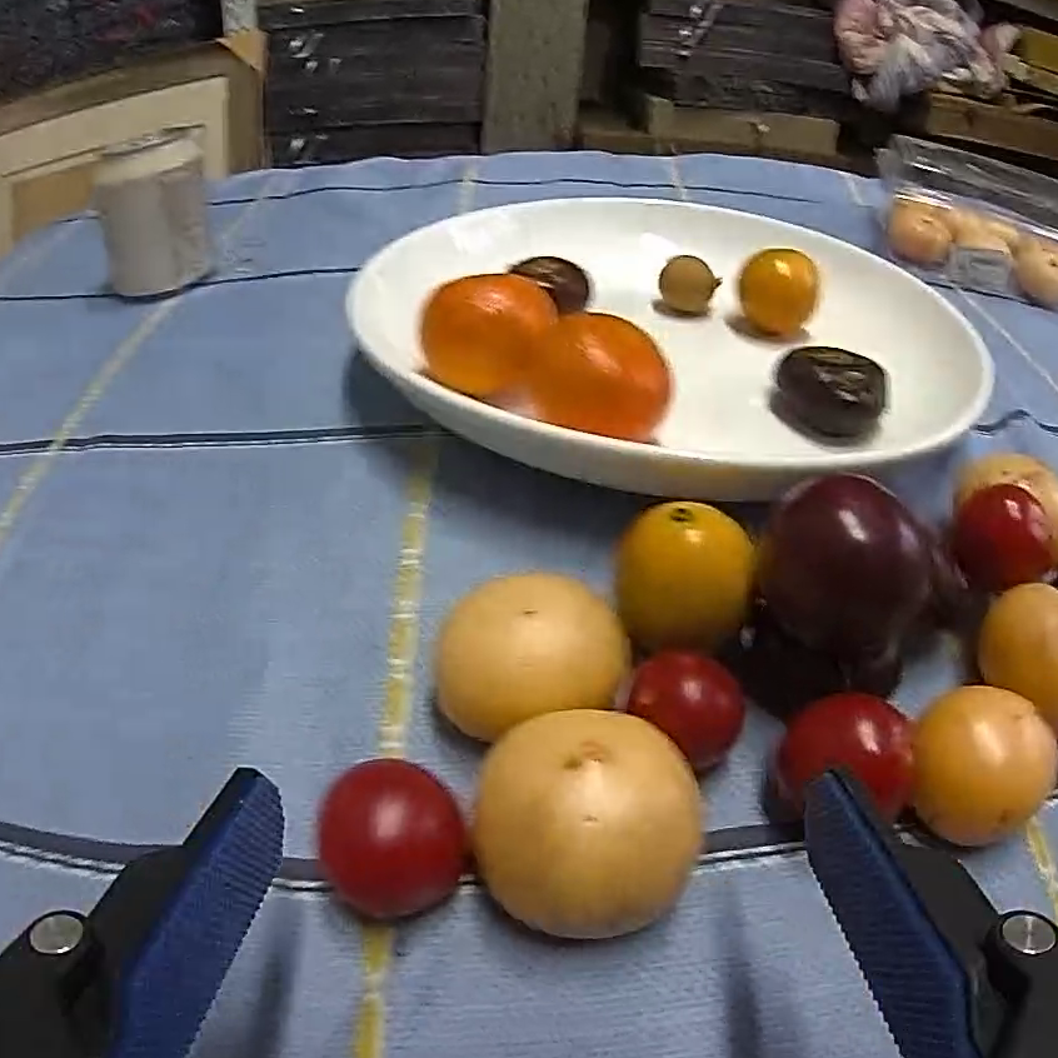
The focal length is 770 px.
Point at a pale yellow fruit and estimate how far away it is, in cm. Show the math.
Pixel: (587, 821)
Edges: (470, 824), (702, 824)
Size in the image = 702 − 470 = 232 px
Physical size ≈ 4.2 cm
Depth = focal length × physical size / size in the image = 770 × 4.2 / 232 = 13.9 cm
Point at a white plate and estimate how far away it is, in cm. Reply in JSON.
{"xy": [904, 319], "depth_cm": 31.3}
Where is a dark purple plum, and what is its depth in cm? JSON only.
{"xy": [851, 549], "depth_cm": 15.1}
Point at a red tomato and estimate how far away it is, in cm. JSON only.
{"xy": [393, 838], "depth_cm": 13.4}
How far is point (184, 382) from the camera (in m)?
0.30
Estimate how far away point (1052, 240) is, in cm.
40.6
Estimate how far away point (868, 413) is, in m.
0.24
